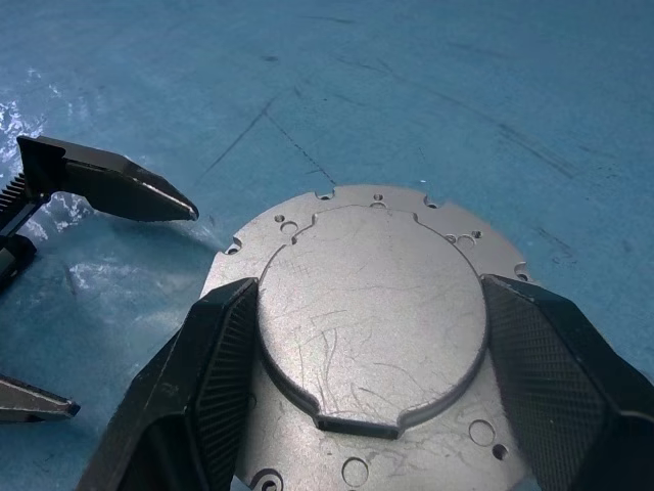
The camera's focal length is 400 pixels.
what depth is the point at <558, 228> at roughly 17 cm
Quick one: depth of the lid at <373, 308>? roughly 10 cm
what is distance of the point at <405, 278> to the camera roughly 10 cm
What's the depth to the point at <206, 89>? roughly 24 cm
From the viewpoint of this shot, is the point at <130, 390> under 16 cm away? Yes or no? yes
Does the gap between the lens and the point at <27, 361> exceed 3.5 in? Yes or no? yes
